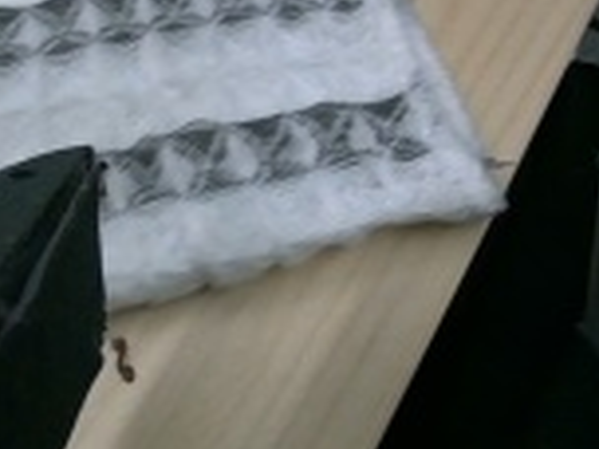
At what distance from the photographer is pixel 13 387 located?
0.235 ft

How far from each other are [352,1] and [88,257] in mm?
80

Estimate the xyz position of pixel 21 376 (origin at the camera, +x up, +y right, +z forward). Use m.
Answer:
(-0.013, -0.024, 0.073)

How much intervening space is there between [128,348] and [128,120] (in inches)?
1.45

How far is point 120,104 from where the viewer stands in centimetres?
13.8

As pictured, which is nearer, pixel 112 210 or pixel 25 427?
pixel 25 427

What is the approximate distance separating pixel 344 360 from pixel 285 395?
1.0cm

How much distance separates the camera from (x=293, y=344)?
0.127 metres

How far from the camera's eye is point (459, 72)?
5.93 inches

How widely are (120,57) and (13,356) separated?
0.267 feet

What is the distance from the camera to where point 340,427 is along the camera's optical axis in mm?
122

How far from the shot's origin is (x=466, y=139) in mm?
138

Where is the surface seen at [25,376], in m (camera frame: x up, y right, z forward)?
(-0.013, -0.023, 0.074)

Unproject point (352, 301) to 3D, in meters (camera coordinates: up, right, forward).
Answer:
(-0.011, 0.008, 0.130)

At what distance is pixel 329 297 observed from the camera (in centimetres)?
13.0

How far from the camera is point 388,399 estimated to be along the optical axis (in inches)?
4.88

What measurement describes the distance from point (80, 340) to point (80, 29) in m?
0.074

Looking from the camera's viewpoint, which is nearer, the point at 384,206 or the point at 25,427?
the point at 25,427

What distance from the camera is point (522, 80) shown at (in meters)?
0.151

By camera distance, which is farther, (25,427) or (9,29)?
(9,29)

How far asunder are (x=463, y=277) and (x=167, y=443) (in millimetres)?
50
